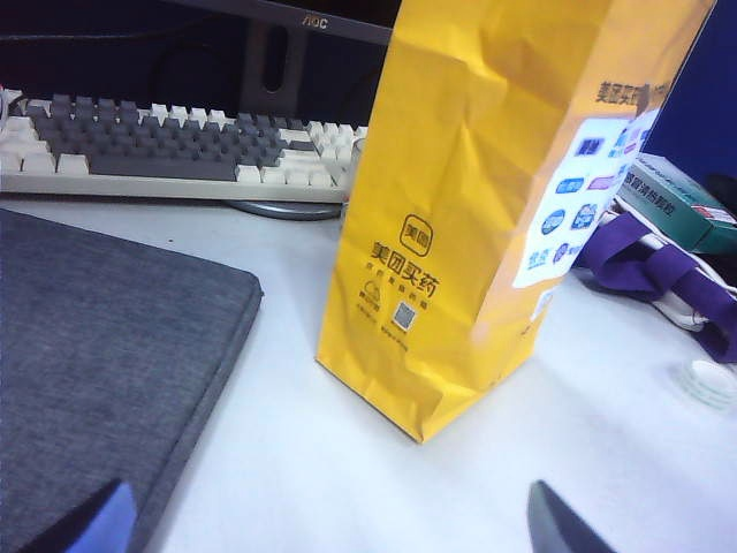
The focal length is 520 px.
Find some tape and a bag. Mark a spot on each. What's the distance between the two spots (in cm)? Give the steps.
Tape: at (708, 381), depth ≈ 42.9 cm
Bag: at (484, 207), depth ≈ 23.5 cm
Offset across the image ≈ 25.1 cm
Depth offset = 42.9 - 23.5 = 19.4 cm
Distance = √(offset across the image² + depth offset²) = √(25.1² + 19.4²) = 31.7 cm
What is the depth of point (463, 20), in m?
0.23
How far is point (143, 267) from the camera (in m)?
0.35
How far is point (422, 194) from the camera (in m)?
0.26
